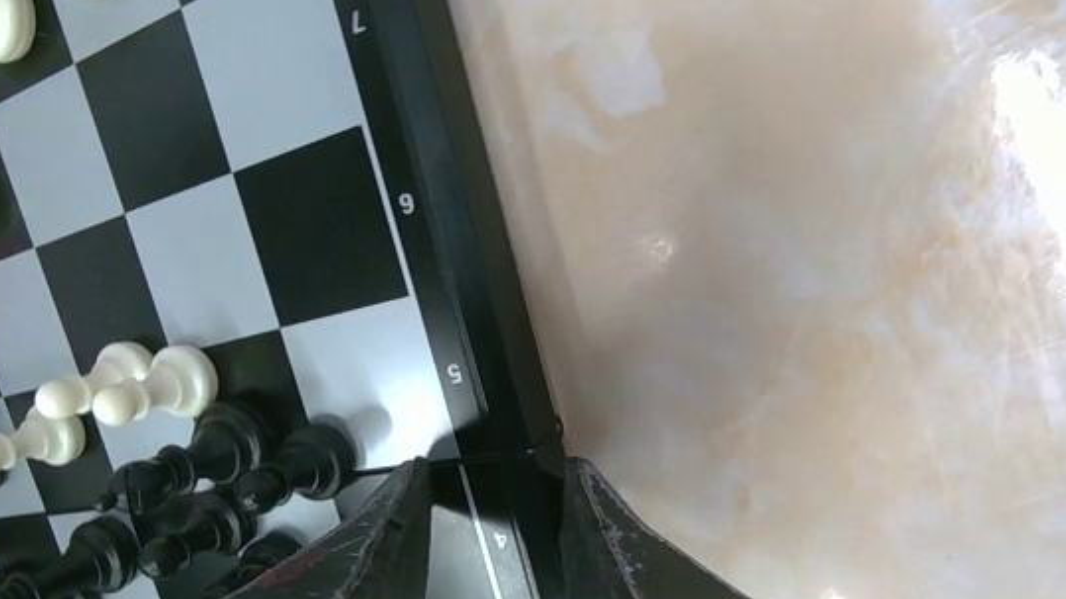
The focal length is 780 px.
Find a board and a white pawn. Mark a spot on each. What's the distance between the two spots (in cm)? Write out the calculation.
Board: pixel (192, 157), depth ≈ 16.1 cm
White pawn: pixel (180, 384), depth ≈ 17.0 cm
Gap in the image plane ≈ 4.8 cm
Depth gap = 17.0 − 16.1 = 0.9 cm
Distance = √(gap in the image plane² + depth gap²) = √(4.8² + 0.9²) = 4.9 cm
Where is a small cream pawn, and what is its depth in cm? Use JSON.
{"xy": [52, 441], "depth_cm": 18.9}
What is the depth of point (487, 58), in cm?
14.2
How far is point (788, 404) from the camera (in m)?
0.136
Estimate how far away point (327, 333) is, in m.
0.158
